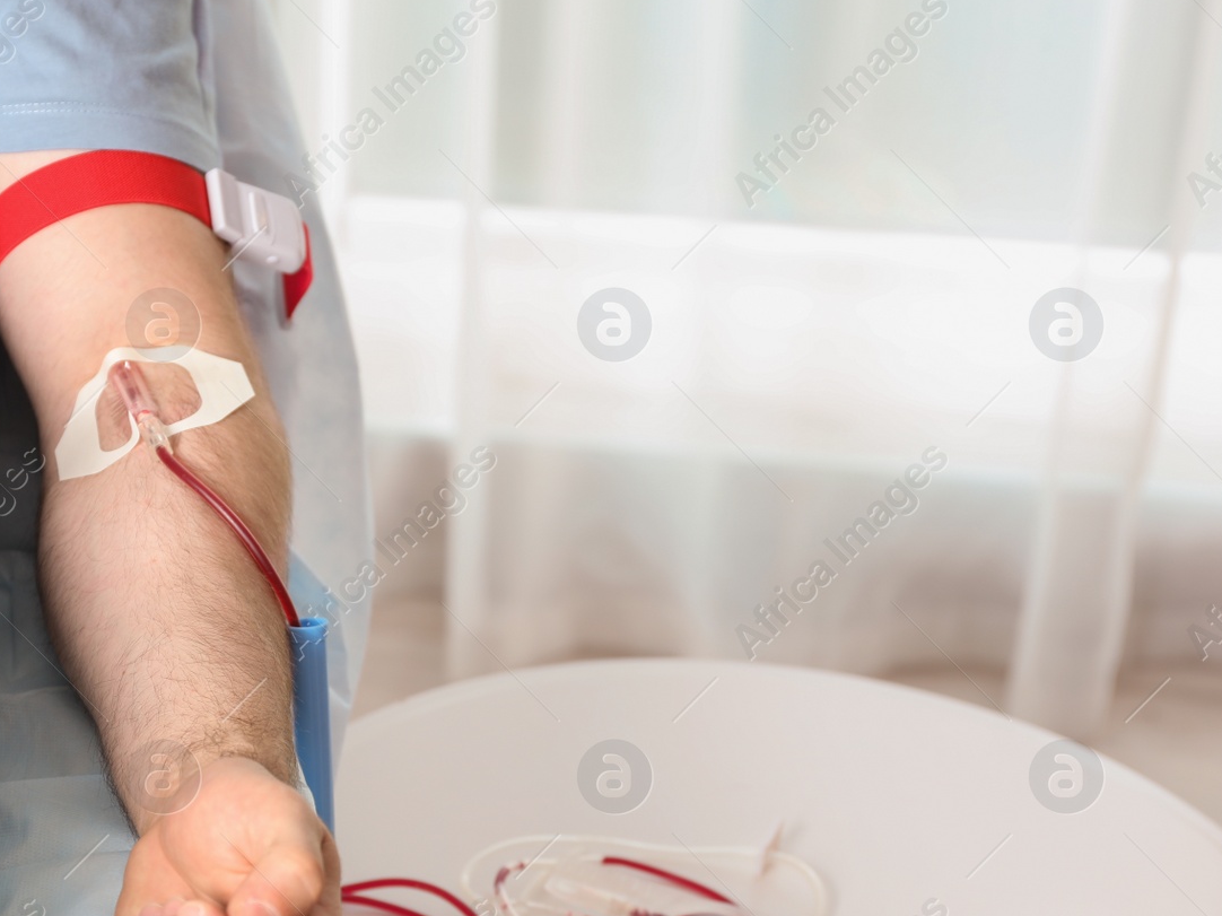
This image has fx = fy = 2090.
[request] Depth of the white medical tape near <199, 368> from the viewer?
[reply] Roughly 74.6 centimeters from the viewpoint.
